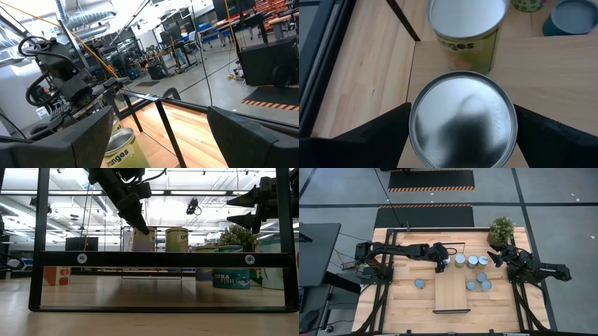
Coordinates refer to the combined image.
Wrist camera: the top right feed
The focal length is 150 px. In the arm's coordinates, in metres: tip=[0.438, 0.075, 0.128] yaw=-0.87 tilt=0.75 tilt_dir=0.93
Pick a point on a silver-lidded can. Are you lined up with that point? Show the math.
Silver-lidded can: pixel (462, 118)
Spot straight below the gripper: (463, 111)
Error right in the image ≈ 0.001 m
Error up in the image ≈ -0.007 m
Image right, in the arm's axes = (cos(yaw), sin(yaw)) = (cos(-0.87), sin(-0.87)) = (0.645, -0.764)
Image up, in the arm's axes = (-sin(yaw), cos(yaw)) = (0.764, 0.645)
Move = error right × image right + error up × image up = 0.001 × (0.645, -0.764) + (-0.007) × (0.764, 0.645) = (-0.005, -0.005) m
Goal = tip + move = (0.438, 0.075) + (-0.005, -0.005) = (0.433, 0.070) m
Distance to move = √((-0.005)² + (-0.005)²) = 0.007 m
Lined up (within 0.02 m)? 0.007 < 0.02, so yes
